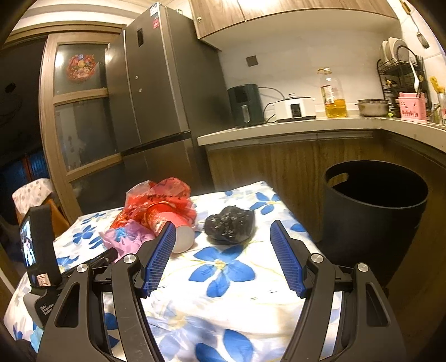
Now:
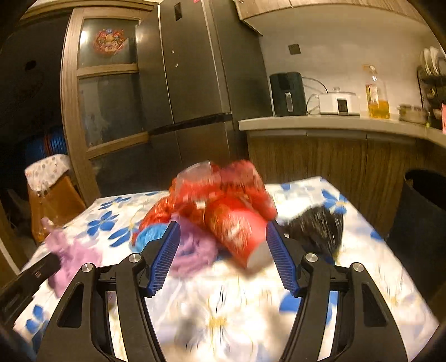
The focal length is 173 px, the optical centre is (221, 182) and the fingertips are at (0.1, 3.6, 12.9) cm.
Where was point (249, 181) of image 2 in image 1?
[181, 191]
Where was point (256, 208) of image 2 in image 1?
[179, 211]
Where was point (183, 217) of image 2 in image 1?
[137, 221]
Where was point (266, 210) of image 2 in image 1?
[187, 212]
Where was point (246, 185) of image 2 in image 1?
[171, 195]
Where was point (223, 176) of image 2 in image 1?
[156, 190]
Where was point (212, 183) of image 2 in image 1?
[145, 195]
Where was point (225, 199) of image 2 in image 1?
[155, 206]
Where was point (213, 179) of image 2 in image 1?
[148, 192]
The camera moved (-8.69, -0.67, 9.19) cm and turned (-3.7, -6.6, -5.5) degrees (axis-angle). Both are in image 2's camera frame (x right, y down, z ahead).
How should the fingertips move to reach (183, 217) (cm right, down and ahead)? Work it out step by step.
Same point in image 1: (137, 221)
Lens distortion: too large to triangulate
Depth by eye ≈ 24.6 cm
Right of the camera ≈ -5.6 cm
Down from the camera ≈ 5.2 cm
Offset = (right, down, depth) - fingertips = (-5.6, 5.2, 24.6) - (0.1, 3.6, 12.9) = (-5.7, 1.6, 11.7) cm
Between the fingers? no
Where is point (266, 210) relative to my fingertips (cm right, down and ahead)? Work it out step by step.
Same point in image 1: (187, 212)
Lens distortion: small
Corrected for the turn = (187, 212) rotated by (3.7, 6.6, 5.5) degrees = (205, 198)
Shift in x = 205 - 266 = -61 px
Pixels from centre = 205 - 221 = -16 px
Depth = (focal length × move right - pixels from centre × move ahead) / shift = (173 × (-8.69) - (-16) × 9.19) / (-61) = (-1503.37 - (-147.04)) / (-61) = -1356.33 / (-61) = 22.2 cm
Right of the camera = (x - centre x) × depth / focal length = (266 - 221) × 22.2 / 173 = 5.8 cm
Down from the camera = (y - centre y) × depth / focal length = (210 - 182) × 22.2 / 173 = 3.6 cm
Offset = (right, down, depth) - fingertips = (5.8, 3.6, 22.2) - (0.1, 3.6, 12.9) = (5.7, 0.0, 9.3) cm
Between the fingers? no
